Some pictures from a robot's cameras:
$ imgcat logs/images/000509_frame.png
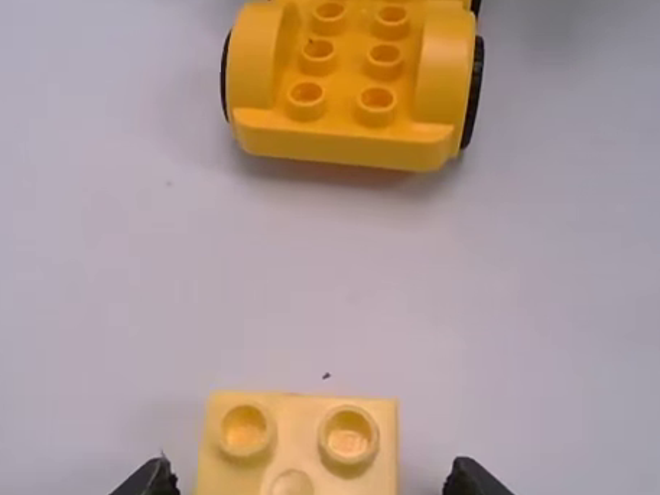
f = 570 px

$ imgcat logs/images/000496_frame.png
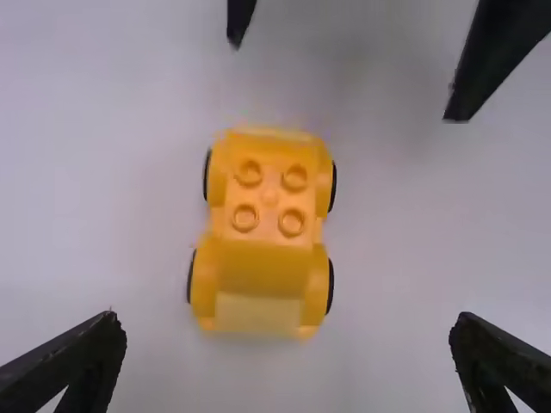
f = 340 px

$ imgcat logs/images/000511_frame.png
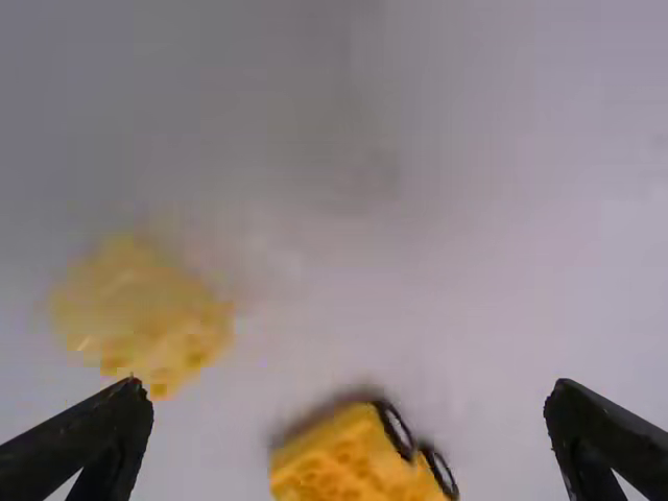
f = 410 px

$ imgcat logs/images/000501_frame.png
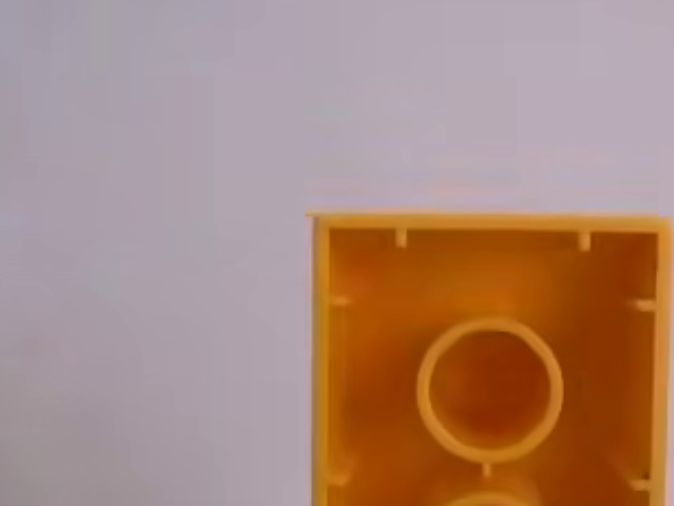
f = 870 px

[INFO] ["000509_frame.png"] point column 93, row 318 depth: 12.4 centimeters
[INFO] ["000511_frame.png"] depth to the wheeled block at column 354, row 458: 16.6 centimeters
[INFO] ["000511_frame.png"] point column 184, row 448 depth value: 17.7 centimeters
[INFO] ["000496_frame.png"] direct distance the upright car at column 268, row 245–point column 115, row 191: 9.4 centimeters
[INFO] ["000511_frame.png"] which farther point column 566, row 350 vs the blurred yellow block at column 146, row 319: point column 566, row 350
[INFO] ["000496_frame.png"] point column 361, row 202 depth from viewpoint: 17.9 centimeters
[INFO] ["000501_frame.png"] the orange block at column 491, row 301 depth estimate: 8.9 centimeters
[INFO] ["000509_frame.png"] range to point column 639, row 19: 18.3 centimeters
